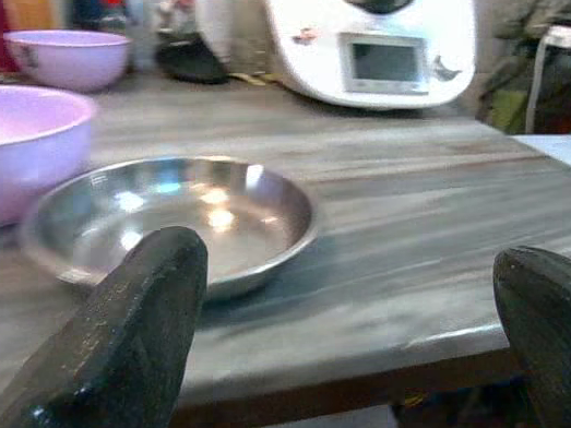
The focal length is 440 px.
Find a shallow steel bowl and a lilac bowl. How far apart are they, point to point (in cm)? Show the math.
Shallow steel bowl: at (253, 216), depth: about 29.5 cm
Lilac bowl: at (32, 121), depth: about 31.2 cm
Difference across the image: about 17.4 cm
Depth difference = 31.2 - 29.5 = 1.7 cm
Distance = sqrt(difference across the image^2 + depth difference^2) = sqrt(17.4^2 + 1.7^2) = 17.5 cm
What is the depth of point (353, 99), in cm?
55.3
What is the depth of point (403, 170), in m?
0.417
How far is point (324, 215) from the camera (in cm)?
32.0
